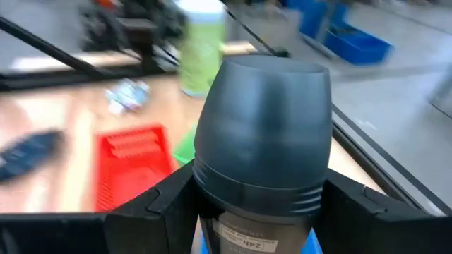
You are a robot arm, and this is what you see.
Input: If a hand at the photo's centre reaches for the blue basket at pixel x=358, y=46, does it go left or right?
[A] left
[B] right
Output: [B] right
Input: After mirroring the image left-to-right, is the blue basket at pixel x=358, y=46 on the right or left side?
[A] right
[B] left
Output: [B] left
